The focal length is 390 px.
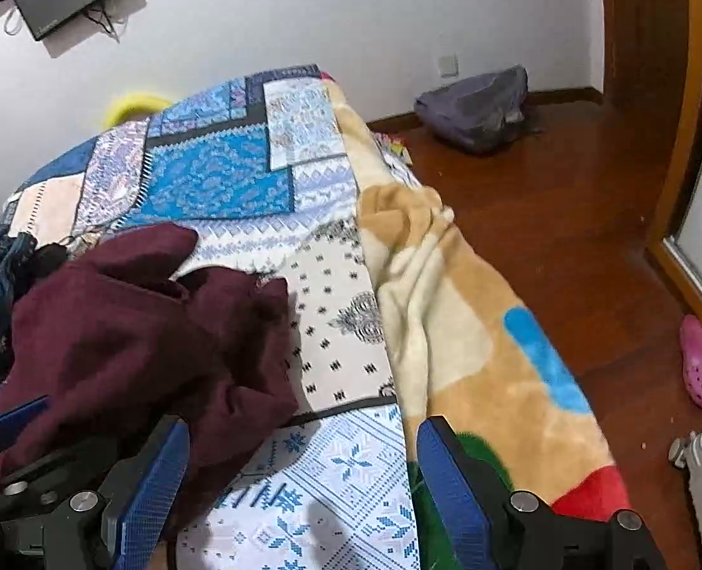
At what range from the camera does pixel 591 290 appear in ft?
3.012

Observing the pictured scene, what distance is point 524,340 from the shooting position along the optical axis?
27.0 cm

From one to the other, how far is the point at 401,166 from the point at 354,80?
1.029 meters

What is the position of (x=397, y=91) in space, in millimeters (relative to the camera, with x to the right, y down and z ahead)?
(216, -819, 1518)

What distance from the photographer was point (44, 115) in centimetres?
112.8

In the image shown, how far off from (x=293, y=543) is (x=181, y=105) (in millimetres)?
789

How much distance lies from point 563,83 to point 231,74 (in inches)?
60.89

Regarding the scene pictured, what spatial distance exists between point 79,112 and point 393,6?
1295 mm

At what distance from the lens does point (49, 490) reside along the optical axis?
9.4 centimetres

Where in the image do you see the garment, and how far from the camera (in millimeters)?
(145, 337), 142 millimeters

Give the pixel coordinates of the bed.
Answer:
(310, 539)

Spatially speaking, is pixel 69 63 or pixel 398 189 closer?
pixel 398 189

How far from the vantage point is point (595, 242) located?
101.9 cm

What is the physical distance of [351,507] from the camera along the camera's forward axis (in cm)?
16.7

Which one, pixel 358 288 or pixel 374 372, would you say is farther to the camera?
pixel 358 288

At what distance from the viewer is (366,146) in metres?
0.599

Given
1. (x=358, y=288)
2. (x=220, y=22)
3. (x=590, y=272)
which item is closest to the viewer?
(x=358, y=288)

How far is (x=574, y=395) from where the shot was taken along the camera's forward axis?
23.5cm

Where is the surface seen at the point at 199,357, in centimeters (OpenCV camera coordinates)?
(-6.9, 3.3, 16.9)
